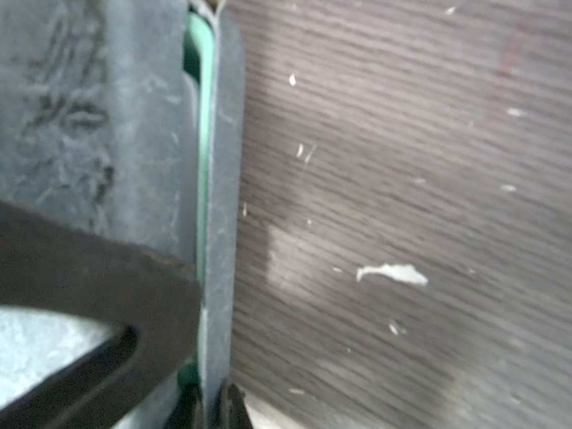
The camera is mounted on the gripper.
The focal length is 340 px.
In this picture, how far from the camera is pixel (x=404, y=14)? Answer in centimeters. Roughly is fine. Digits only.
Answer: 8
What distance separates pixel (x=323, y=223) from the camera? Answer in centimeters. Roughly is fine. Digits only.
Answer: 9
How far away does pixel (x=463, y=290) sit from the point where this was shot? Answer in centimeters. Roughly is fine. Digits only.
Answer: 9
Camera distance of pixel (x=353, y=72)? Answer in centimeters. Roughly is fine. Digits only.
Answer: 9
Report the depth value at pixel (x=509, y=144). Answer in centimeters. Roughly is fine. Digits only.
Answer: 8
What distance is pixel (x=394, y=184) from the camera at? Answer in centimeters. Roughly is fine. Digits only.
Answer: 9
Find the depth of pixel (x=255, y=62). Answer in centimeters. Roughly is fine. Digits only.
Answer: 9
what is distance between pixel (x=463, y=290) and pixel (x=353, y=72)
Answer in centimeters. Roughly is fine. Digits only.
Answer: 5
